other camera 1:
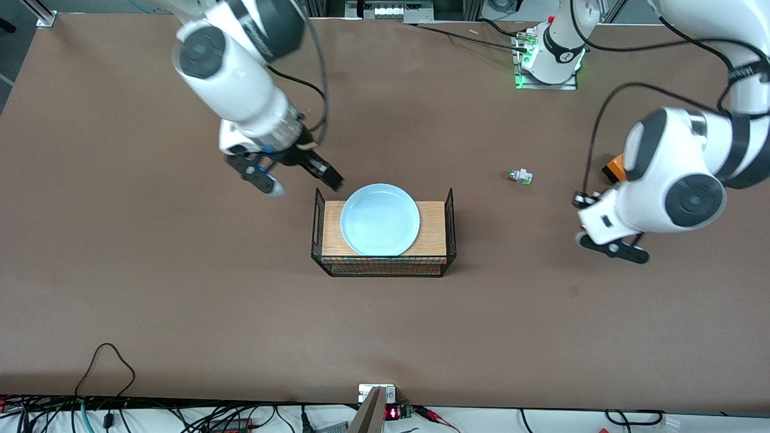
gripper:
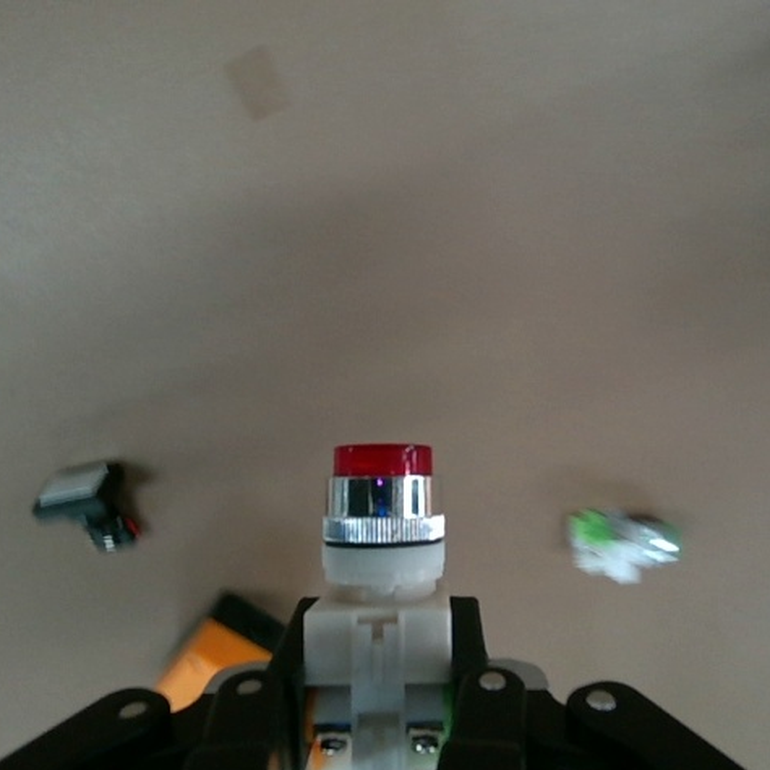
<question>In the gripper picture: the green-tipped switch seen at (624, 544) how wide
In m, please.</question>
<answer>0.045 metres.</answer>
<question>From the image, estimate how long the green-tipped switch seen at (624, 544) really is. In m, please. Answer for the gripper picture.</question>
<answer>0.070 metres.</answer>
